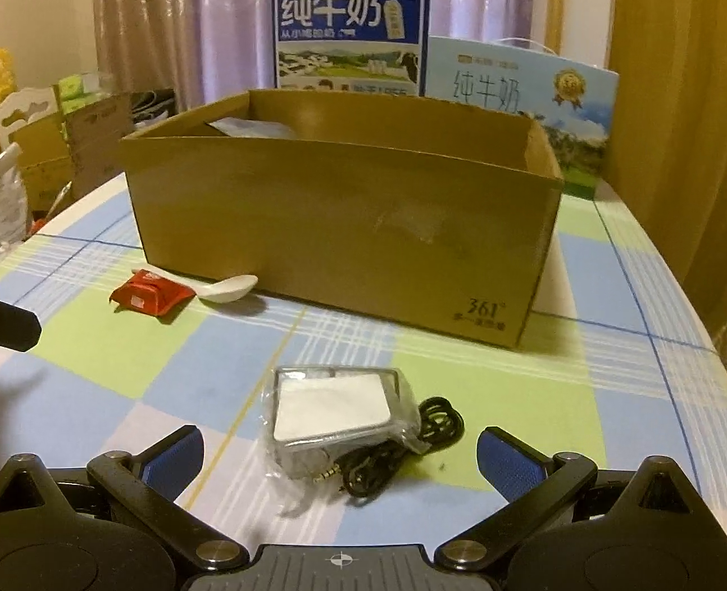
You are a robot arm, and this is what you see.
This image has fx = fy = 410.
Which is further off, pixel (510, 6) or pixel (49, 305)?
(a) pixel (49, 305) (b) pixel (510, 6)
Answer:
b
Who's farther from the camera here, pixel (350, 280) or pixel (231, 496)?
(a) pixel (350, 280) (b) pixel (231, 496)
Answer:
a
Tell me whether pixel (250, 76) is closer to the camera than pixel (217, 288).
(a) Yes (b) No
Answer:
b
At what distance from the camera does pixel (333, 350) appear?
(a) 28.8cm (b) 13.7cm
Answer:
a
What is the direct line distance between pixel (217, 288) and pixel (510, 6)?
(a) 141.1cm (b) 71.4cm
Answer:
a
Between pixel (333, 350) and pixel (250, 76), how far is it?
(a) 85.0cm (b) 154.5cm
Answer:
b
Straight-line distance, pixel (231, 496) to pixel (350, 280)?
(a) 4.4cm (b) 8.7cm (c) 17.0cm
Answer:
c
